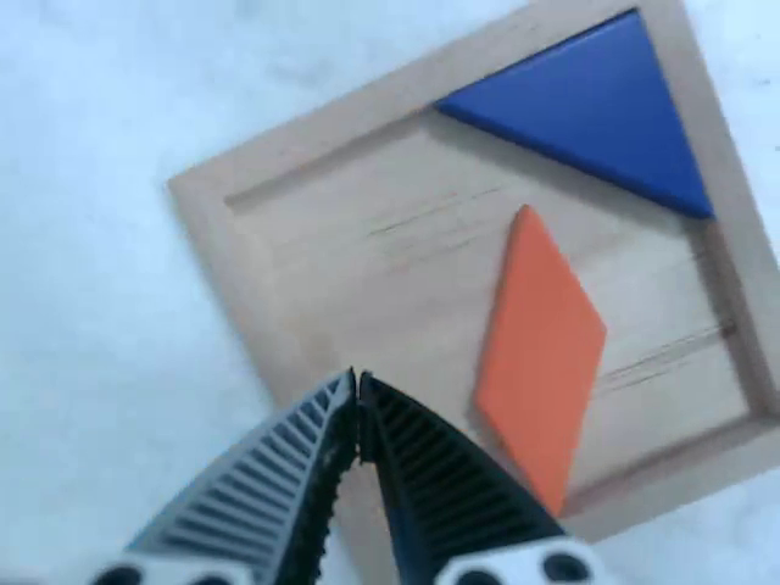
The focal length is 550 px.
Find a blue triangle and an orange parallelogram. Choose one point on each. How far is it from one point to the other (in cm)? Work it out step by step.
Blue triangle: pixel (586, 104), depth ~ 12.0 cm
Orange parallelogram: pixel (538, 350), depth ~ 13.3 cm
Offset in the image plane ~ 5.5 cm
Depth offset = 13.3 - 12.0 = 1.3 cm
Total distance = sqrt(offset in the image plane**2 + depth offset**2) = sqrt(5.5**2 + 1.3**2) = 5.7 cm
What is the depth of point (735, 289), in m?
0.129
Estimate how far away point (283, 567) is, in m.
0.077
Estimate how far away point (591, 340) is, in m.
0.133
